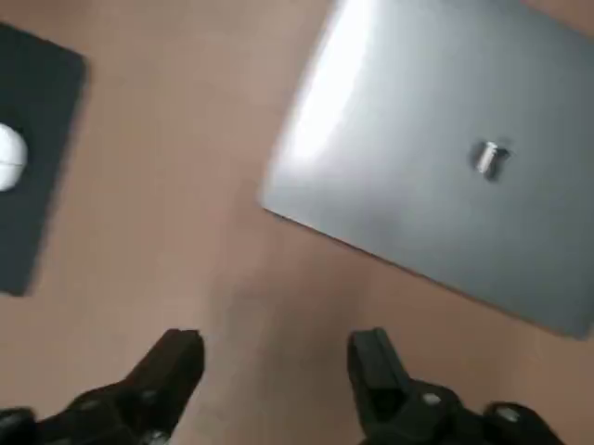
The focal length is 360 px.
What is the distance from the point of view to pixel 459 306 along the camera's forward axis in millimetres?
310

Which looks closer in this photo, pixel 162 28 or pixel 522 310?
pixel 162 28

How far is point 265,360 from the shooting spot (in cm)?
31.7

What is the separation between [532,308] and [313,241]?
0.653 ft

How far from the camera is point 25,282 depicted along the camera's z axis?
302mm

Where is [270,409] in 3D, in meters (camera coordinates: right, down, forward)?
(-0.027, 0.167, 0.326)

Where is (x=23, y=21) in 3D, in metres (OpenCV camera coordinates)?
(-0.206, -0.153, 0.267)

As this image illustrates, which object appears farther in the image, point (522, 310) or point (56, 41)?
point (522, 310)

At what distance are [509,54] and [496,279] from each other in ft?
0.590

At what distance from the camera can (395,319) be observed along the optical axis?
311mm

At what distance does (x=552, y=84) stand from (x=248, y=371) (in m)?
0.343

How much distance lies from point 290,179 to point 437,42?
6.00 inches

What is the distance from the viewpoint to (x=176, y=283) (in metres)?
0.304

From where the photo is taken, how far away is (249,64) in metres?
0.274

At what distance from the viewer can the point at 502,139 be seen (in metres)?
0.283

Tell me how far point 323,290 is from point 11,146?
26.8 centimetres

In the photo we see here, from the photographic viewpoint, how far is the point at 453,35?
0.269 meters

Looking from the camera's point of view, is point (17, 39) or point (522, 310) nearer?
point (17, 39)

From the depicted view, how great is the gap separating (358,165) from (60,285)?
0.270 meters

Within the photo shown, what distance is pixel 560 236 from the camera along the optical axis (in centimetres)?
29.8

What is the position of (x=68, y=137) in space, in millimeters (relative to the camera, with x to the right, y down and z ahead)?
(-183, -70, 282)
